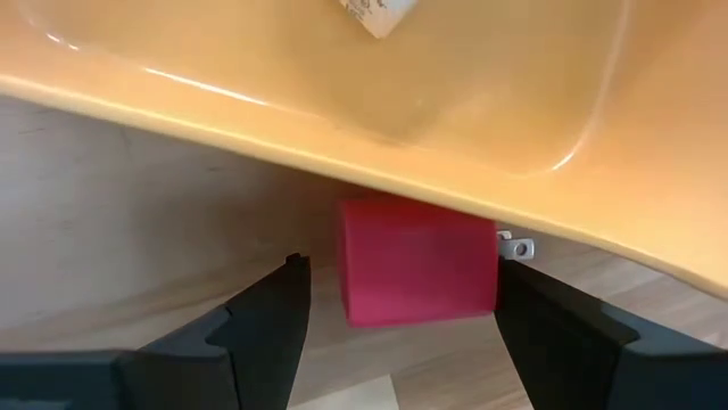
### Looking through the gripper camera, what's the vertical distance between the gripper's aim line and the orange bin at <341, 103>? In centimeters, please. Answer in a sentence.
I'd say 4.5 centimetres up.

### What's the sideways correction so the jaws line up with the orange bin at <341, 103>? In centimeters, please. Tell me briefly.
1.9 centimetres to the left, more or less.

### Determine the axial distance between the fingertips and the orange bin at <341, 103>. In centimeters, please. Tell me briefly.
2.4 centimetres more.

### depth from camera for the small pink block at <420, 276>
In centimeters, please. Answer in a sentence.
The depth is 9.4 centimetres.

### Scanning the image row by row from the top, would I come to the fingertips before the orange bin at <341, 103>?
No.

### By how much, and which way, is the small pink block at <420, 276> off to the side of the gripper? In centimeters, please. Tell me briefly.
Best guess: 0.2 centimetres to the right.

